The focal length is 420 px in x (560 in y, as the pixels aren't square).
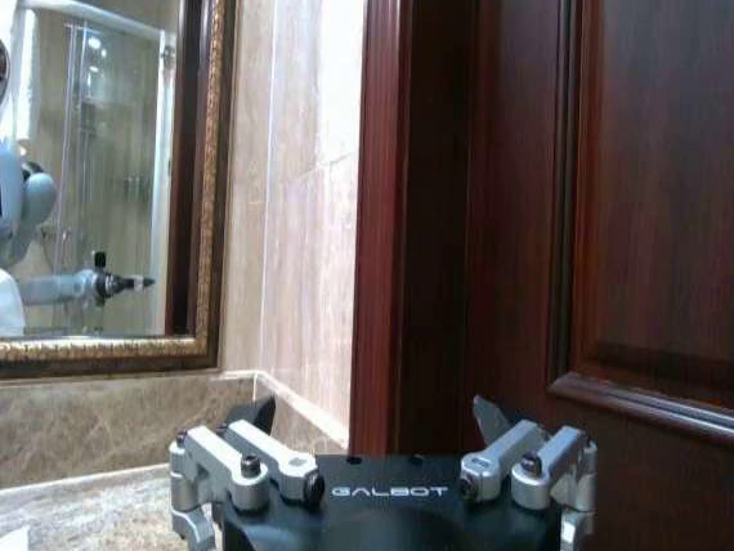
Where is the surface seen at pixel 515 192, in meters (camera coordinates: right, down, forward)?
(0.166, -0.070, 0.474)

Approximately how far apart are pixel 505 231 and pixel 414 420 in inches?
7.64

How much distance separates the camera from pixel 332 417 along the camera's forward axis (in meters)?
0.593

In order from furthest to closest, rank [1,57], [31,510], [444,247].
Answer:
[1,57]
[31,510]
[444,247]

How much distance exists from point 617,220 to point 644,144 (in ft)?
0.173

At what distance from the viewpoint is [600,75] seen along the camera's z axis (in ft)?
1.319

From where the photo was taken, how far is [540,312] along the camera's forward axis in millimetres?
443

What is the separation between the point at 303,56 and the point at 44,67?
5.347ft

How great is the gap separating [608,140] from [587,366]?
160 millimetres

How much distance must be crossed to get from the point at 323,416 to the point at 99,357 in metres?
0.384

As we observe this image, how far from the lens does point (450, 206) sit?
20.17 inches

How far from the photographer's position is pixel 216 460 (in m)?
0.139

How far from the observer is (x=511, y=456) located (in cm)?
14.9

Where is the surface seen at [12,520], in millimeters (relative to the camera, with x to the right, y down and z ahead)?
(-480, 249, 550)

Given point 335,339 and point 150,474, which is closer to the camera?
point 335,339

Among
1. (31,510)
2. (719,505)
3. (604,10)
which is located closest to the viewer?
(719,505)

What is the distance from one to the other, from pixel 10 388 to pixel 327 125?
56.7 cm

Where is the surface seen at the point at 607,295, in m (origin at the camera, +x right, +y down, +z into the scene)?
(0.221, 0.014, 0.391)

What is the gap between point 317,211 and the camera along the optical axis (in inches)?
26.21

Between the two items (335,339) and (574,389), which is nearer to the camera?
(574,389)

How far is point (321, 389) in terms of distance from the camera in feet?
2.064

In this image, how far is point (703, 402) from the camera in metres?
0.331

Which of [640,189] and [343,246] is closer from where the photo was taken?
[640,189]
